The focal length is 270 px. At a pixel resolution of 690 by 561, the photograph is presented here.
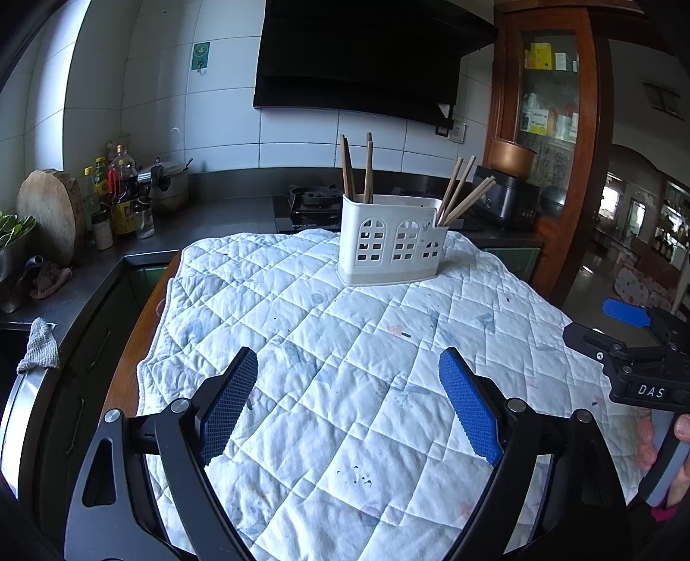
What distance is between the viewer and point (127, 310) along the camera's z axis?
20.73 inches

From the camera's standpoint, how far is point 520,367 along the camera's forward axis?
0.303m

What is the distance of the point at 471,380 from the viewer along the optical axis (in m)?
0.087

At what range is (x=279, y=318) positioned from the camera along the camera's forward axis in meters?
0.361

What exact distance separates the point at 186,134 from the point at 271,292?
3.018ft

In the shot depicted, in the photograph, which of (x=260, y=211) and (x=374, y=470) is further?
(x=260, y=211)

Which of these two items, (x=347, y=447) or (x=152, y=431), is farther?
(x=347, y=447)

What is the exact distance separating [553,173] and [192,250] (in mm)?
1458

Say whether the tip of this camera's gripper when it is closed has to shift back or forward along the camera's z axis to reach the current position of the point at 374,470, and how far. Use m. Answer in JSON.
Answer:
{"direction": "forward", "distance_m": 0.057}

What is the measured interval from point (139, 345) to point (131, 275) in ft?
1.358

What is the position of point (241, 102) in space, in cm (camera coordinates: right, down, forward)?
(-43.1, -71.2, 84.0)

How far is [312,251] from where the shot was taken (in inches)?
21.77

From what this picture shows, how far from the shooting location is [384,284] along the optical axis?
46.5 cm

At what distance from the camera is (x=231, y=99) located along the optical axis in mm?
819

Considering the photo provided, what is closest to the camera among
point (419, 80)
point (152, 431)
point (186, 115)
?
point (152, 431)

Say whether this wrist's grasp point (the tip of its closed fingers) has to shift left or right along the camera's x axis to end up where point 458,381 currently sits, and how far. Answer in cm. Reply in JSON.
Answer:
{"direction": "right", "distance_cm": 4.4}

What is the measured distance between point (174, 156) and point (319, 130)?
24.91 inches

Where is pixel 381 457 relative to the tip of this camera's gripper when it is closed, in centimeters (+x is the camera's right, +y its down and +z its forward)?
(3.0, 12.5, 6.9)

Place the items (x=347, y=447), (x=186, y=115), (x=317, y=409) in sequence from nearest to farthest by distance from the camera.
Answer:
(x=347, y=447) < (x=317, y=409) < (x=186, y=115)

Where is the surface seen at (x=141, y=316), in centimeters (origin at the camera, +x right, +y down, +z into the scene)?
(-33.4, 6.0, 33.2)

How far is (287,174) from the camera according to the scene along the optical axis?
103.8 cm

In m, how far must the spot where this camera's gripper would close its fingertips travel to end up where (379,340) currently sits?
0.219

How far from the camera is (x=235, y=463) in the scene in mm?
177

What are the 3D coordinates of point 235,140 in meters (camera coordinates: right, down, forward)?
(-0.465, -0.572, 0.915)

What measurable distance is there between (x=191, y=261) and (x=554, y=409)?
66.7 cm

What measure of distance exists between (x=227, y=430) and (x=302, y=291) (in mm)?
350

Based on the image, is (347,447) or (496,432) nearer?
(496,432)
